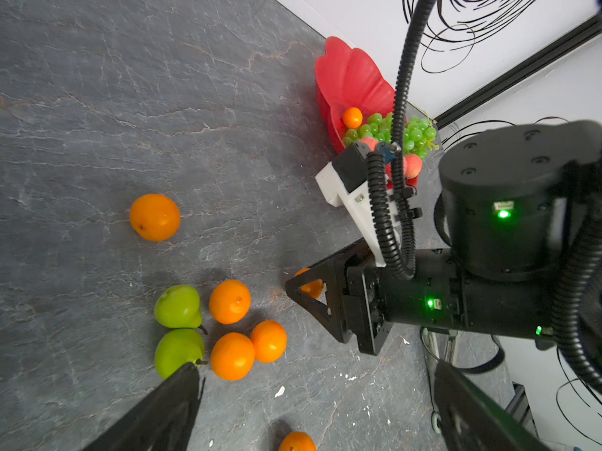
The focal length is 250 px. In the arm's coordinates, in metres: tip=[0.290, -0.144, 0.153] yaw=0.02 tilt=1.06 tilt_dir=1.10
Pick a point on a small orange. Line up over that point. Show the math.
Small orange: pixel (153, 212)
Going straight down, the gripper lands at: (194, 361)
Error right in the image ≈ -0.054 m
Error up in the image ≈ 0.093 m
Image right, in the arm's axes = (cos(yaw), sin(yaw)) = (cos(0.02), sin(0.02)) = (1.000, 0.020)
Image up, in the arm's axes = (-sin(yaw), cos(yaw)) = (-0.020, 1.000)
Move = error right · image right + error up · image up = -0.054 · (1.000, 0.020) + 0.093 · (-0.020, 1.000) = (-0.056, 0.092) m
Target = tip + move = (0.290, -0.144) + (-0.056, 0.092) = (0.234, -0.052) m
Length of the move = √((-0.056)² + 0.092²) = 0.108 m
Already lined up (within 0.02 m)? 0.108 ≥ 0.02, so no
